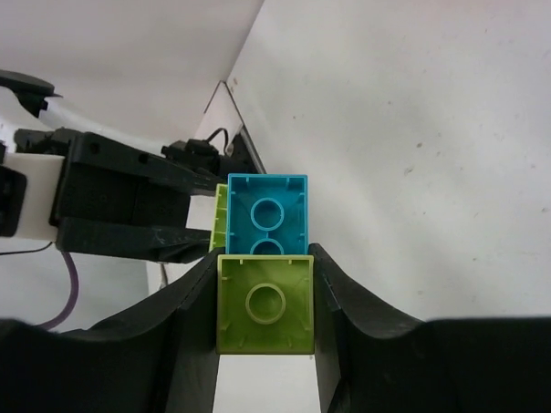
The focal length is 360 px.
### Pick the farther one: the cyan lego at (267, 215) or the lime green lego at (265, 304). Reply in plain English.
Given the cyan lego at (267, 215) and the lime green lego at (265, 304), the farther one from the lens is the cyan lego.

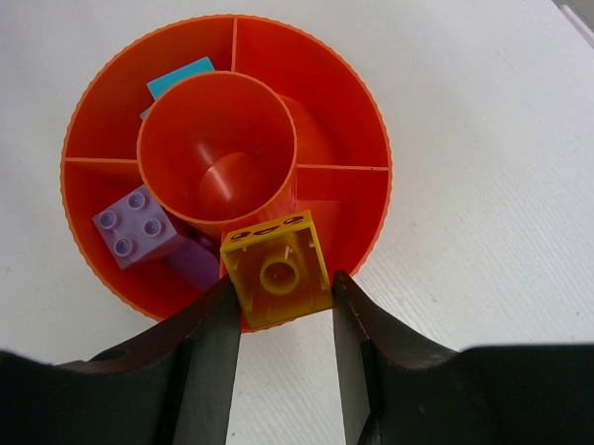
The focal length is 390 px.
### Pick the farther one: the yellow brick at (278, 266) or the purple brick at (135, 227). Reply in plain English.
Given the yellow brick at (278, 266) and the purple brick at (135, 227), the farther one from the lens is the purple brick.

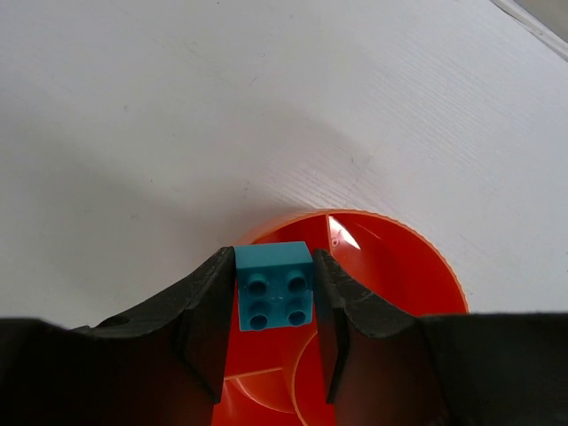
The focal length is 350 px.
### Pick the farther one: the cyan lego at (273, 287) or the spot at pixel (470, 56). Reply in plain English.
Given the cyan lego at (273, 287) and the spot at pixel (470, 56), the farther one from the lens is the spot at pixel (470, 56).

